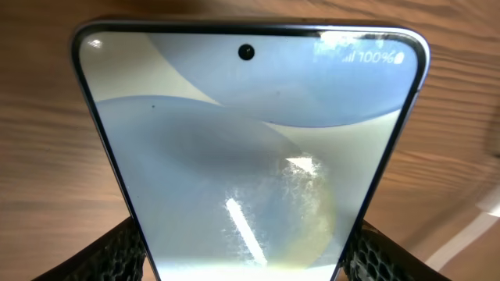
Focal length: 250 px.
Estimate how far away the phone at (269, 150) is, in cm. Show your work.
Physical size ≈ 7.6 cm
Edge pixels: (105, 150), (391, 150)
Apparent size = 391 − 105 = 286 px
Depth = focal length × physical size ÷ apparent size = 250 × 7.6 ÷ 286 = 6.6 cm
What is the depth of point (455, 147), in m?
0.30
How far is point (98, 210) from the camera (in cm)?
18.1
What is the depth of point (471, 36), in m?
0.20
